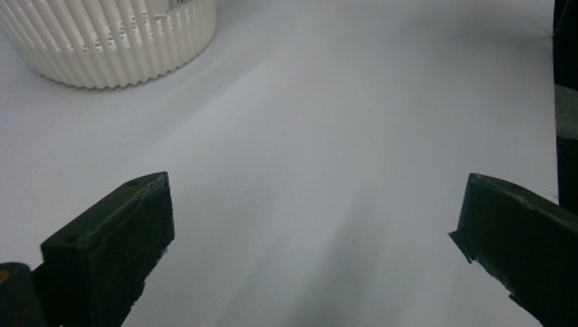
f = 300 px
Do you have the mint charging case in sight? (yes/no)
No
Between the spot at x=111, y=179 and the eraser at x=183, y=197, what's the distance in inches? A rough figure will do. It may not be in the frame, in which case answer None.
None
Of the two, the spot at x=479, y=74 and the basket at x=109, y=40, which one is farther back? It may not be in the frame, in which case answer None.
The spot at x=479, y=74 is farther.
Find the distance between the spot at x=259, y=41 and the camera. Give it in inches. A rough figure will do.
That's 11 inches.
